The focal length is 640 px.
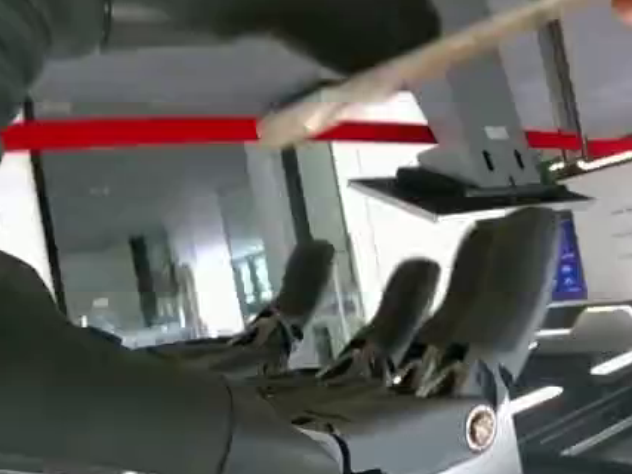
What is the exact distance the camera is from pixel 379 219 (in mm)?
3538

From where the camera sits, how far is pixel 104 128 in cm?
113.7

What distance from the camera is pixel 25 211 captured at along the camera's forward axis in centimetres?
311.0

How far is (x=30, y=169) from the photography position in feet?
10.383

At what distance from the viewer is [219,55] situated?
10.035 ft
